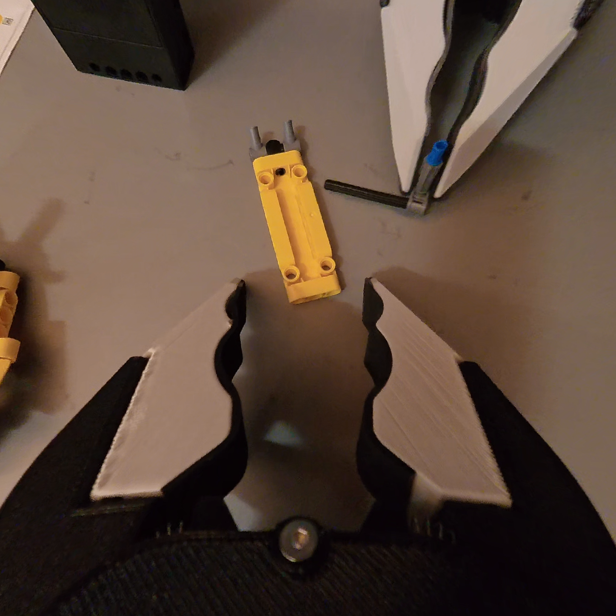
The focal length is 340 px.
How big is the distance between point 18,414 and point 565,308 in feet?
0.789

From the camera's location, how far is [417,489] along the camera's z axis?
0.063 m

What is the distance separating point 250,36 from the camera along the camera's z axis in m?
0.195

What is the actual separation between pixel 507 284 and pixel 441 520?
0.430ft

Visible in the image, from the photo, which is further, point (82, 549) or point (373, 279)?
point (373, 279)

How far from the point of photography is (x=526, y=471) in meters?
0.065

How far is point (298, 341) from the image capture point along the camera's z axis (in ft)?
0.491

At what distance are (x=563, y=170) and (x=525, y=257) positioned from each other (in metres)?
0.054

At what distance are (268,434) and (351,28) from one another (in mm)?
219

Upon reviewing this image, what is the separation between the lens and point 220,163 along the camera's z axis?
0.566 feet

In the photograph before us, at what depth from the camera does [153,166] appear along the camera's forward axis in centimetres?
17.0

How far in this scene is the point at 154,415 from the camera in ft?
0.247

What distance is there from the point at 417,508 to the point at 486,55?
14.7 cm

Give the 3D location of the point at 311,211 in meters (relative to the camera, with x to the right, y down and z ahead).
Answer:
(0.001, -0.044, 0.160)

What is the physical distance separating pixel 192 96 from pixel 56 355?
0.143 metres

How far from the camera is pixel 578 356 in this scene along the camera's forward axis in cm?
15.2

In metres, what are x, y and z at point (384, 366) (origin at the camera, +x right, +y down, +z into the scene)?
(0.021, 0.017, 0.096)

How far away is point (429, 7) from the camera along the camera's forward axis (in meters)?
0.124

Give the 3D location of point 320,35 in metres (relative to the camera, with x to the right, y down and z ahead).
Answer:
(0.007, -0.149, 0.197)

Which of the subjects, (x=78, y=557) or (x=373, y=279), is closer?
(x=78, y=557)
